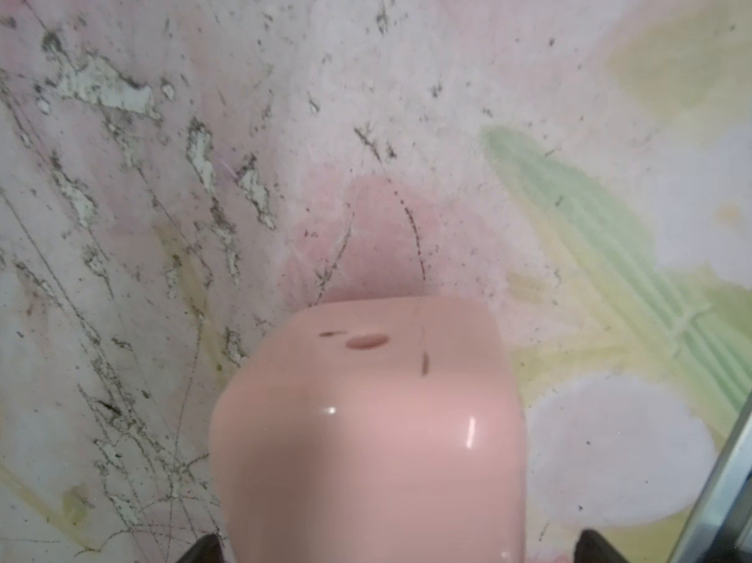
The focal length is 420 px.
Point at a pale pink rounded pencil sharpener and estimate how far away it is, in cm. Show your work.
Location: (368, 428)
Opposite edges: (221, 500), (523, 500)
Span in pixels = 523 - 221 = 302 px
True span ≈ 4.9 cm
Depth = focal length · true span / span in pixels = 420 · 4.9 / 302 = 6.8 cm
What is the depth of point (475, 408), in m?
0.063
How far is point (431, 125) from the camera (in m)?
0.123
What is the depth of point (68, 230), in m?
0.140
